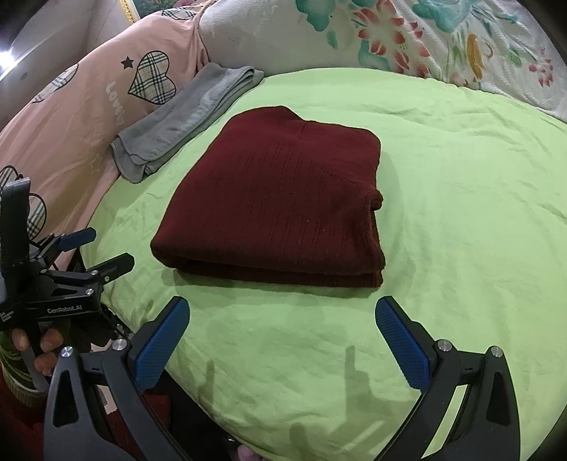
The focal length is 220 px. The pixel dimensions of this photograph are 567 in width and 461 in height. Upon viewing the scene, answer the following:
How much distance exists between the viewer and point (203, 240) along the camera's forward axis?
183 millimetres

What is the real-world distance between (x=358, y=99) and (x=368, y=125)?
0.097 meters

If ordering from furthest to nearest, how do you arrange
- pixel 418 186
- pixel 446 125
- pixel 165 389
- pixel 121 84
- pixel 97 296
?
1. pixel 121 84
2. pixel 446 125
3. pixel 418 186
4. pixel 165 389
5. pixel 97 296

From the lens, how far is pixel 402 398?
0.340ft

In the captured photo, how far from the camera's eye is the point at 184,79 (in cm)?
59.9

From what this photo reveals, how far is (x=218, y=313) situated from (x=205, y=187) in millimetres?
123

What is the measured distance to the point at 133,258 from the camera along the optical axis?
176 mm

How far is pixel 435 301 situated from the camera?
0.460ft

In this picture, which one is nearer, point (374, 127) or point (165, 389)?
point (165, 389)

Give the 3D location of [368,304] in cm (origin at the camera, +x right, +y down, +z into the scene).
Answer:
(6.9, 6.1, 16.3)

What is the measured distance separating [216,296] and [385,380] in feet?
0.557

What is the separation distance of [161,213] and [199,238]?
0.196 meters

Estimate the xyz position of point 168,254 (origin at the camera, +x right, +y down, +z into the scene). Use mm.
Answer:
(-113, 23, 193)

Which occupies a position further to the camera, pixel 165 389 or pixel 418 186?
pixel 418 186

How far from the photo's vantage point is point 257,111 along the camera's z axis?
31.2 cm

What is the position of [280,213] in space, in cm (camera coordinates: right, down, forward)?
(-0.3, -1.5, 18.6)

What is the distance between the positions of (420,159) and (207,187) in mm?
276

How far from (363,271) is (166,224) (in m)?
0.189

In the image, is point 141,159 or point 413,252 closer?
point 413,252

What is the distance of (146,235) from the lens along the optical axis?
30.4 cm

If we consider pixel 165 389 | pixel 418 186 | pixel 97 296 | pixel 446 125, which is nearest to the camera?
pixel 97 296

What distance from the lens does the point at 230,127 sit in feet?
0.951

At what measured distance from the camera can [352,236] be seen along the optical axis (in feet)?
0.524
